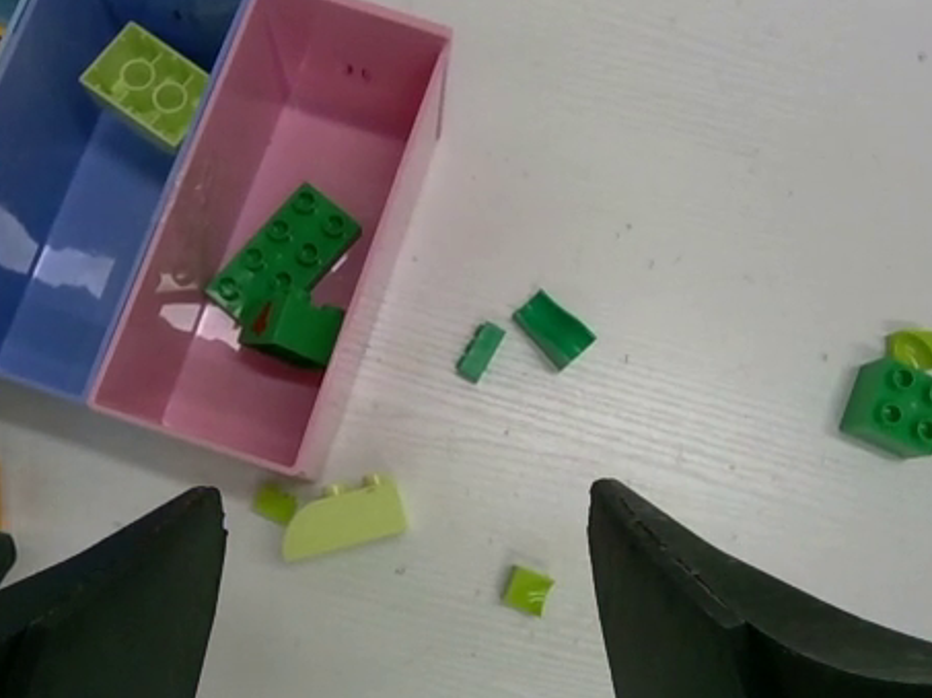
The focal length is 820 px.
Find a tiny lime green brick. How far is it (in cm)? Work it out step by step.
Location: (138, 79)
Opposite edges: (126, 117), (172, 49)
Span in pixels = √((172 - 126)² + (117 - 49)²) = 82 px
Actual span ≈ 3.3 cm
Depth = focal length × actual span / span in pixels = 820 × 3.3 / 82 = 33.0 cm
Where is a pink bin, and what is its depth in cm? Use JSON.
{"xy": [328, 99], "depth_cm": 35.1}
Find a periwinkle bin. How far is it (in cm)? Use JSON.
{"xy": [40, 225], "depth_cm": 33.6}
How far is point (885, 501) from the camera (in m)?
0.342
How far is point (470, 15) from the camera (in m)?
0.370
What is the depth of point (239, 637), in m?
0.325
